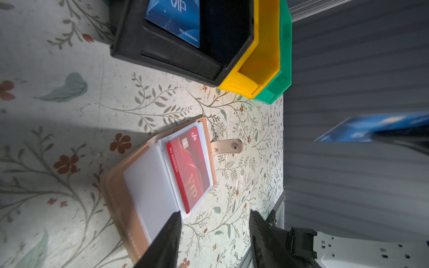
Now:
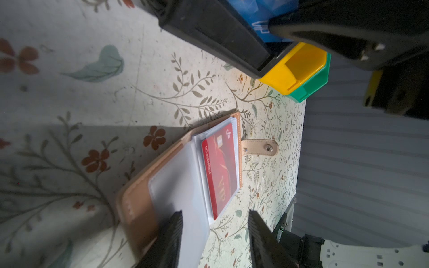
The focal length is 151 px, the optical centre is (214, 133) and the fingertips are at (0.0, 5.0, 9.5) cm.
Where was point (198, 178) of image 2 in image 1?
[166, 177]
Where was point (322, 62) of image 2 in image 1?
[277, 67]
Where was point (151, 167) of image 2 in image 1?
[117, 168]
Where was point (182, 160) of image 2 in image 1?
[148, 161]
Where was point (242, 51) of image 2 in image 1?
[192, 67]
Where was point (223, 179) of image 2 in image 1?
[193, 177]
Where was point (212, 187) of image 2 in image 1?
[181, 184]
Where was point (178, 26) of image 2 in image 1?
[125, 55]
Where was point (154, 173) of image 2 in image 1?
[122, 173]
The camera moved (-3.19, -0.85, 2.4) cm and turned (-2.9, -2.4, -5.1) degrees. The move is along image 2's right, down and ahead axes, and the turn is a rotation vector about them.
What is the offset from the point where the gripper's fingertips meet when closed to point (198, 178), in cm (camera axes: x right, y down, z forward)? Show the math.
In image 1: (166, 177)
Lens distortion: small
Corrected for the turn = (166, 177) rotated by (2.9, 2.4, 5.1) degrees = (170, 164)
Parallax in x = 170 - 198 = -28 px
Pixels from centre = 170 - 214 = -44 px
Depth = (focal length * move right - pixels from centre * move ahead) / parallax = (151 * (-3.19) - (-44) * 2.4) / (-28) = (-481.69 - (-105.6)) / (-28) = -376.09 / (-28) = 13.4 cm
Right of the camera: about -1.4 cm
Down from the camera: about 3.7 cm
From the fingertips = (right, down, depth) - fingertips = (-1.4, 3.7, 13.4) - (0.0, 5.0, 9.5) = (-1.4, -1.3, 3.9) cm
Between the fingers? no
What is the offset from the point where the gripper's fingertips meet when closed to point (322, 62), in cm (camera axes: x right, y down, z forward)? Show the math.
In image 1: (277, 67)
Lens distortion: small
Corrected for the turn = (277, 67) rotated by (2.9, 2.4, 5.1) degrees = (292, 63)
Parallax in x = 292 - 322 = -30 px
Pixels from centre = 292 - 214 = 78 px
Depth = (focal length * move right - pixels from centre * move ahead) / parallax = (151 * (-3.19) - 78 * 2.4) / (-30) = (-481.69 - 187.2) / (-30) = -668.89 / (-30) = 22.3 cm
Right of the camera: about 16.0 cm
Down from the camera: about -9.9 cm
From the fingertips = (right, down, depth) - fingertips = (16.0, -9.9, 22.3) - (0.0, 5.0, 9.5) = (16.0, -14.9, 12.8) cm
Between the fingers? no
